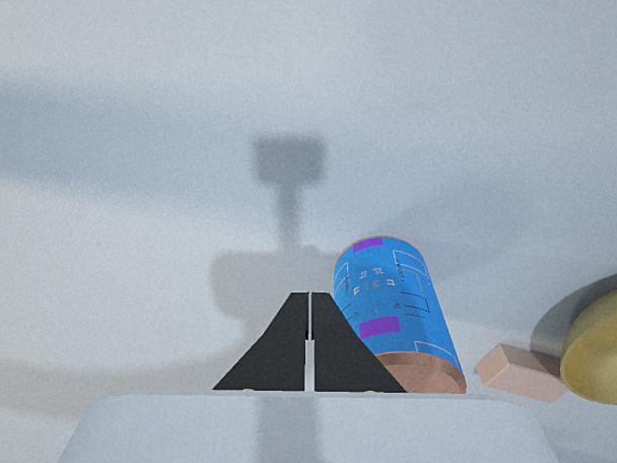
depth to the can located at (398,314) = 0.196 m
camera depth of the block located at (522,374) = 0.313 m
estimated depth of the surface at (57,321) = 0.346 m
3D dist the block located at (522,374) to the can located at (398,314) = 0.203 m
the surface at (52,114) observed depth = 0.224 m
estimated 3D distance, the surface at (52,114) to the surface at (289,251) = 0.186 m
camera-to-surface at (17,212) distance = 0.271 m
